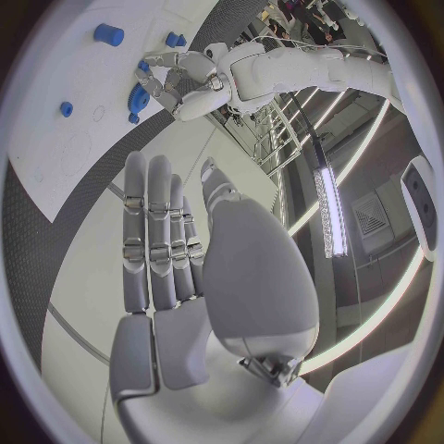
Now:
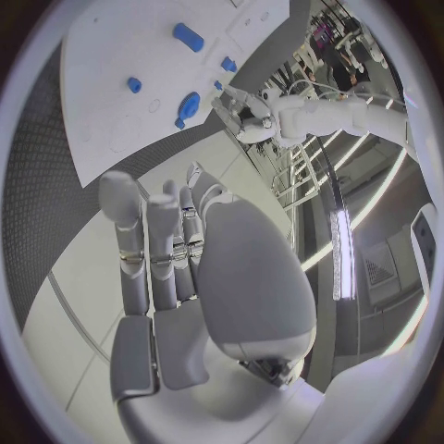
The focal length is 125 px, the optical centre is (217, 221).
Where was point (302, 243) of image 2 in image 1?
[290, 203]
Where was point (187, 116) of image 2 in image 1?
[139, 108]
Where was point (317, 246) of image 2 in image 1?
[306, 204]
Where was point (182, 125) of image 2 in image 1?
[137, 119]
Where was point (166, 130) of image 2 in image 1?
[120, 132]
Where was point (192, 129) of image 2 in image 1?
[152, 118]
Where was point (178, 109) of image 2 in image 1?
[128, 105]
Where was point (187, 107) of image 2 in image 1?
[136, 100]
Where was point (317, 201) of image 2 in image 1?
[301, 160]
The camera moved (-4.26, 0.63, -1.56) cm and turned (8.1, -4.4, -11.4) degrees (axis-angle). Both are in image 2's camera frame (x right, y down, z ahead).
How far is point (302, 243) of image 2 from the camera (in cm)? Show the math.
In image 1: (290, 203)
Lens distortion: too large to triangulate
Depth ≈ 197.2 cm
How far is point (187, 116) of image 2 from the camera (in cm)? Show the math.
In image 1: (139, 108)
Lens distortion: too large to triangulate
Depth ≈ 24.5 cm
